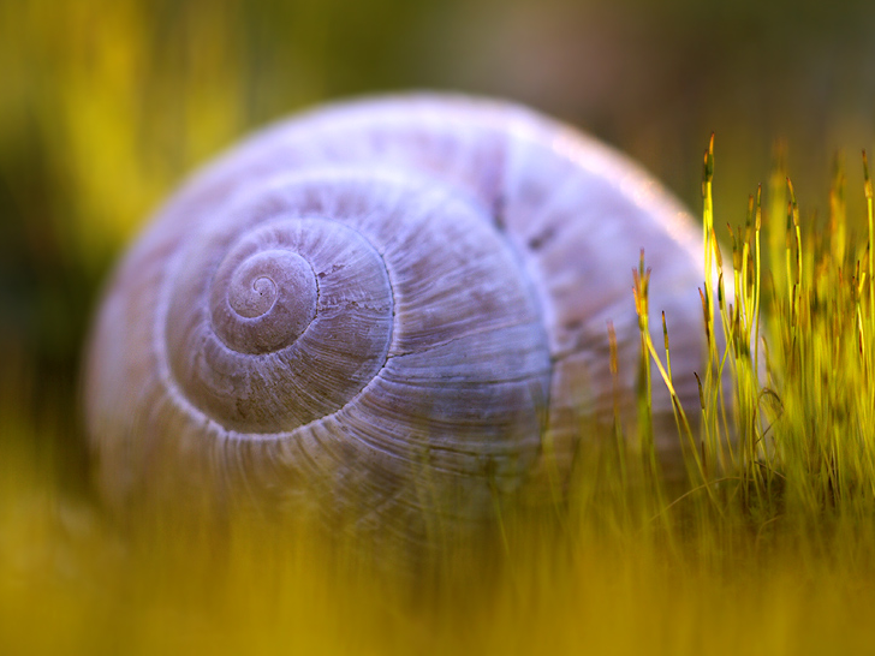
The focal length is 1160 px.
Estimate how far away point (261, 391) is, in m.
0.062
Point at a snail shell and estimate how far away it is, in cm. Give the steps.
Position in the image: (387, 311)
Edge pixels: (89, 388), (700, 239)
Apparent size = sqrt((700 - 89)**2 + (388 - 239)**2) = 629 px
Actual size ~ 3.5 cm
Distance = focal length * actual size / apparent size = 1160 * 3.5 / 629 = 6.5 cm
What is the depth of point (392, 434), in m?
0.062
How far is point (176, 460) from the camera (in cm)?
6.4
